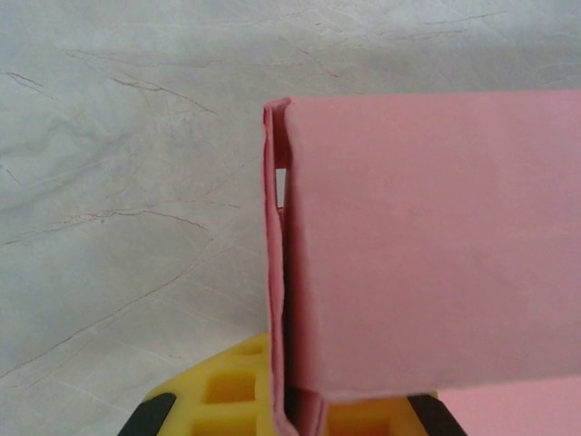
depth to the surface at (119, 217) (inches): 6
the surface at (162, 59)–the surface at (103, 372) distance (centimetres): 14
